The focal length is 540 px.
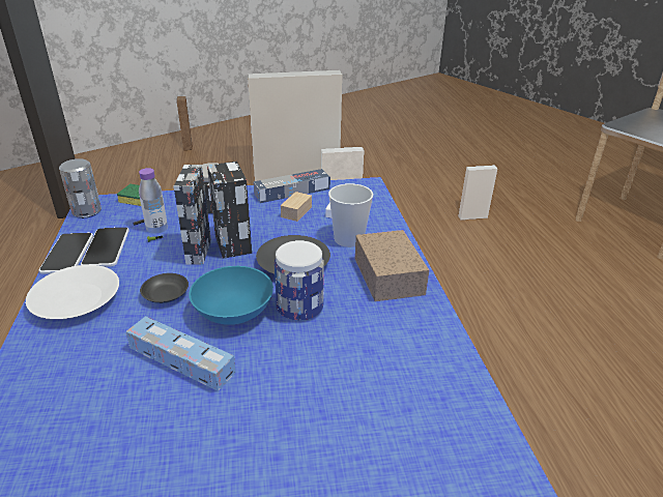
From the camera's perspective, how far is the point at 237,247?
1087mm

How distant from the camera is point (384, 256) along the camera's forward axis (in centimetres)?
100.3

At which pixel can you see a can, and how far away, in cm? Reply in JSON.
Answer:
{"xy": [80, 187], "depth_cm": 117.3}

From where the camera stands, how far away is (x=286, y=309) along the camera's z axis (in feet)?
3.018

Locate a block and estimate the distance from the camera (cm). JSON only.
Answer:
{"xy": [296, 206], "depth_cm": 121.2}

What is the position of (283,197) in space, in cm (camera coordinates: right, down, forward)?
(-11.8, -12.5, 130.7)

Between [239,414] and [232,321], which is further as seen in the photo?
[232,321]

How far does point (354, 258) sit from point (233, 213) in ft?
0.849

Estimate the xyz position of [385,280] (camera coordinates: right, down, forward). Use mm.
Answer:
(96, 56, 960)

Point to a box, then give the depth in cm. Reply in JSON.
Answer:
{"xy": [193, 213], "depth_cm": 100.5}

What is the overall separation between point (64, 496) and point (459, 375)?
56.8 cm

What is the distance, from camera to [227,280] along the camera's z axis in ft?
3.240

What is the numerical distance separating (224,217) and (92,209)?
382 millimetres

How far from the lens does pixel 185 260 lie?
1.063 metres

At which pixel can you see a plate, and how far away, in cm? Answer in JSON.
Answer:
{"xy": [71, 291], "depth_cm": 98.3}

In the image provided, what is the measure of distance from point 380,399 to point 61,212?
7.263 feet

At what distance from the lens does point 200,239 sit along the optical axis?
3.414 feet

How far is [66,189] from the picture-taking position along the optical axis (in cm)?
117.9

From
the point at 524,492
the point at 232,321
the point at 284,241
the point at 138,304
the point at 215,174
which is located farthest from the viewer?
the point at 284,241

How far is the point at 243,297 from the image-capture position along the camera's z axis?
0.977 metres

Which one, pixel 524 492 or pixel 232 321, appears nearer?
pixel 524 492
